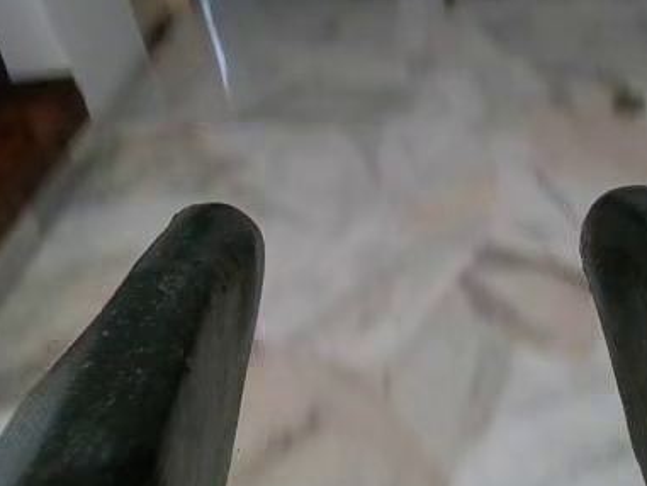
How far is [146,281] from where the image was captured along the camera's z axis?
3.07 inches

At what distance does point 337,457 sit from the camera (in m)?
1.05

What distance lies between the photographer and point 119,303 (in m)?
0.07

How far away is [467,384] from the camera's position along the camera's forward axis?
1108 mm

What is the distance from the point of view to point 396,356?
1186mm

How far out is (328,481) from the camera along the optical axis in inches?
40.31

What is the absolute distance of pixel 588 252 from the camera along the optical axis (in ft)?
0.34

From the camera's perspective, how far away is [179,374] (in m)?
0.07
